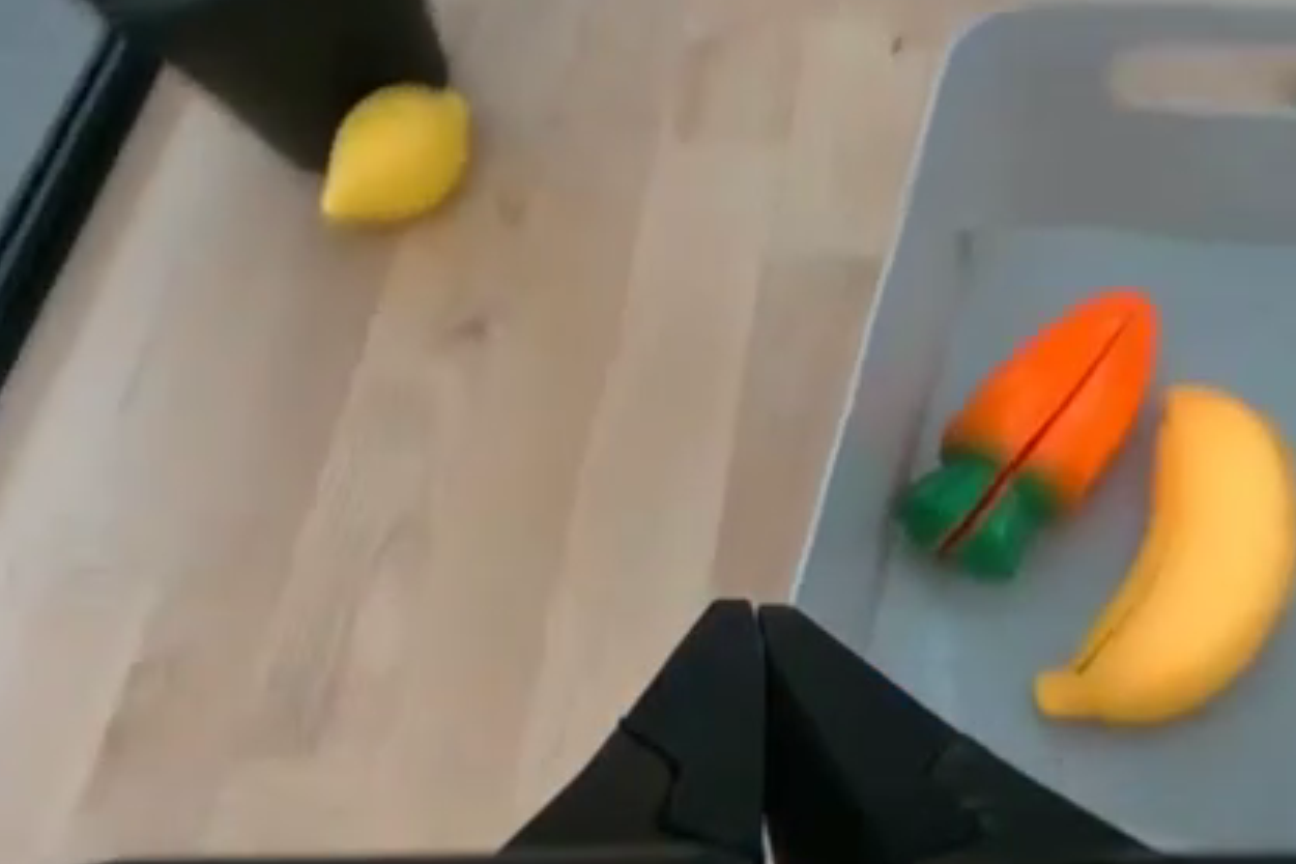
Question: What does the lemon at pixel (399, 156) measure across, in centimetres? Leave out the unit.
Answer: 4.8

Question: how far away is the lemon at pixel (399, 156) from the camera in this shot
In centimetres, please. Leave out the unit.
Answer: 35.2

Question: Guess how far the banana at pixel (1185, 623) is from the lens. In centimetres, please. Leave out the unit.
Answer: 22.9

